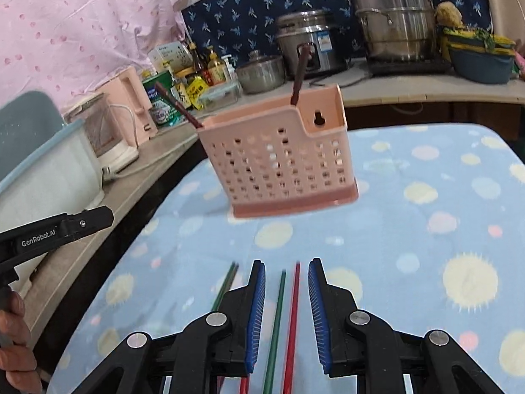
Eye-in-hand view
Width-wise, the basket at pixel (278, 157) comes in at 180 mm.
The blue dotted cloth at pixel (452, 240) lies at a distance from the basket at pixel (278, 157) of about 228 mm.
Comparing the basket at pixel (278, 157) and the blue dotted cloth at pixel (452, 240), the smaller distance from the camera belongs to the blue dotted cloth.
